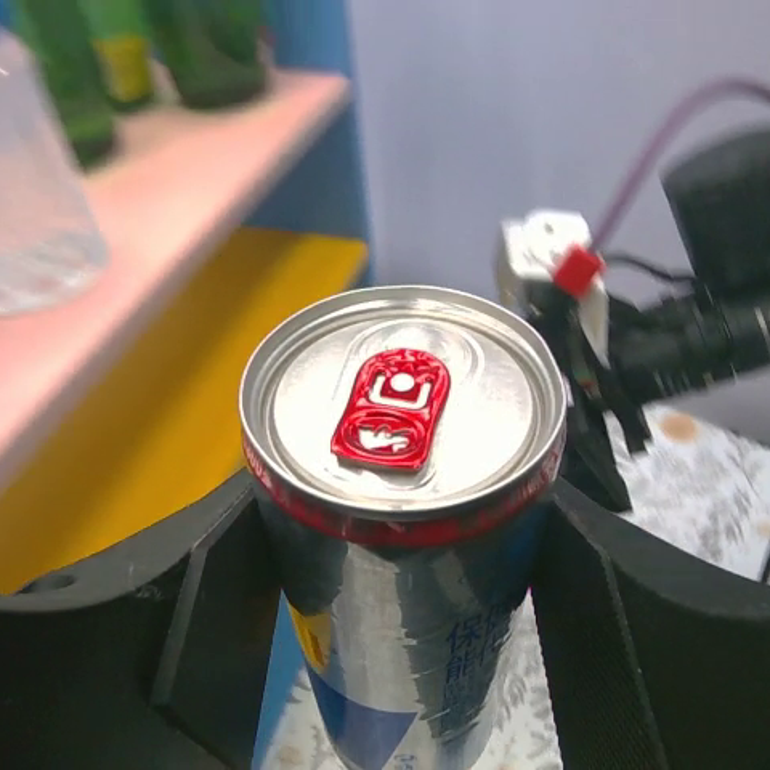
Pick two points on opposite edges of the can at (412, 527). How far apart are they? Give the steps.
Actual size ≈ 4.5 cm
Edge pixels: (267, 527), (539, 527)
Size in the image = 539 - 267 = 272 px
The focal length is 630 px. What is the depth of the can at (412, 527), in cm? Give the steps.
Distance from the camera = focal length × actual size / size in the image = 630 × 4.5 / 272 = 10.4 cm
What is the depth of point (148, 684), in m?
0.068
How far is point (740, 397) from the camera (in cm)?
72.8
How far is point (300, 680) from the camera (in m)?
0.541
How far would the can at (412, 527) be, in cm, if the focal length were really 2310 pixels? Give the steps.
Distance from the camera = focal length × actual size / size in the image = 2310 × 4.5 / 272 = 38.2 cm
